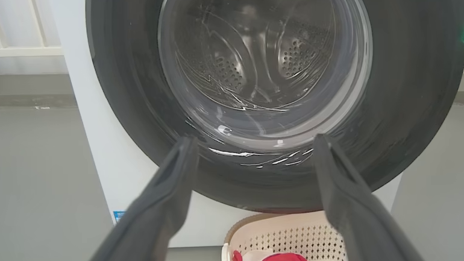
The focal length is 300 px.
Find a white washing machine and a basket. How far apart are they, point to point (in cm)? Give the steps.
White washing machine: pixel (259, 2), depth ≈ 46.2 cm
Basket: pixel (299, 233), depth ≈ 61.4 cm
Difference across the image ≈ 43.1 cm
Depth difference = 61.4 - 46.2 = 15.2 cm
Straight-line distance = √(difference across the image² + depth difference²) = √(43.1² + 15.2²) = 45.7 cm
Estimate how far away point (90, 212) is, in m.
0.711
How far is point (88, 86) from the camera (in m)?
0.466
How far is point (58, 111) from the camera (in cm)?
113.4
